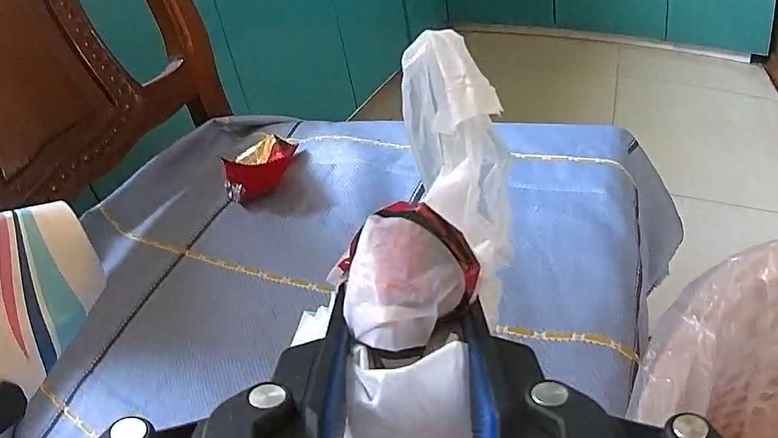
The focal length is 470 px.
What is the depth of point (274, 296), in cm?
28.7
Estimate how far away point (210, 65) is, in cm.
44.8
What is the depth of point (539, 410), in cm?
7.1
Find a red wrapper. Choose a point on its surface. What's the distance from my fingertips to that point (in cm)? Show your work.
Where the fingertips would meet: pixel (414, 317), depth ≈ 12.9 cm
Red wrapper: pixel (257, 170), depth ≈ 34.6 cm
Forward = object depth - fingertip depth = 34.6 - 12.9 = 21.7 cm
Right of the fingertips ≈ -11.8 cm
Down from the fingertips ≈ -5.0 cm
Total distance = √(forward² + right² + down²) = √(21.7² + (-11.8)² + (-5.0)²) = 25.2 cm
